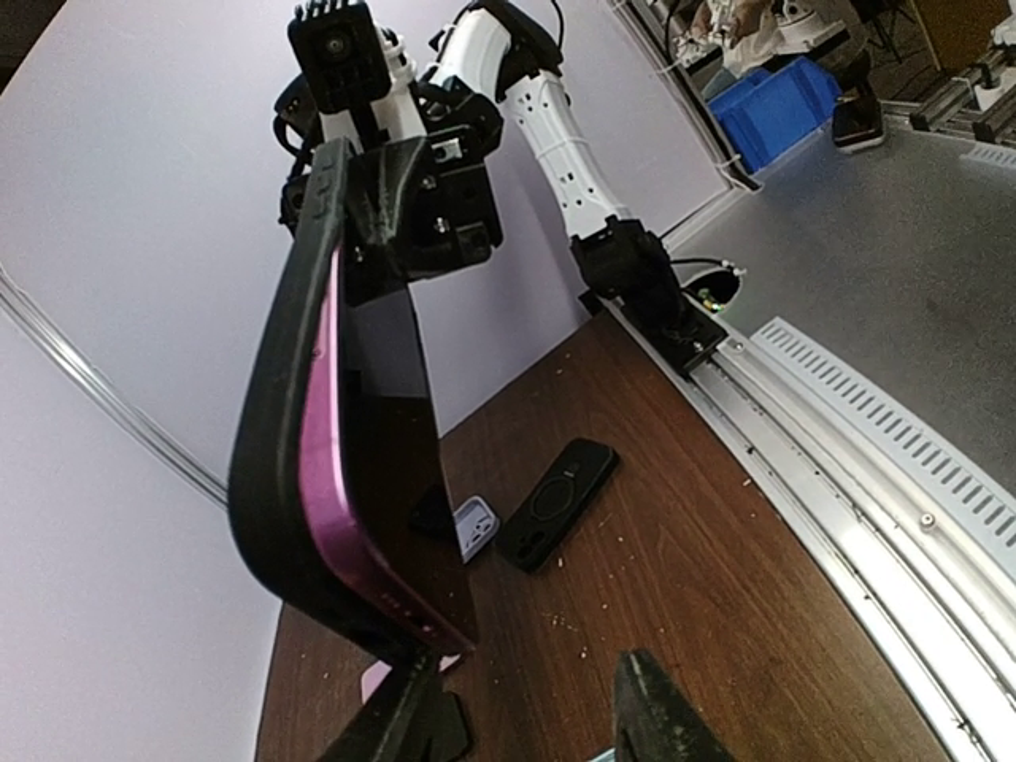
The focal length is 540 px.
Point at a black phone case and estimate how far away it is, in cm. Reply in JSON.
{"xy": [583, 467], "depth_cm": 53.1}
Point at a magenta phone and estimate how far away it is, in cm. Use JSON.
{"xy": [337, 456], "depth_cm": 7.3}
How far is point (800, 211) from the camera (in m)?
0.590
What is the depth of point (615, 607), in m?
0.402
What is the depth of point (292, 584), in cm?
6.8
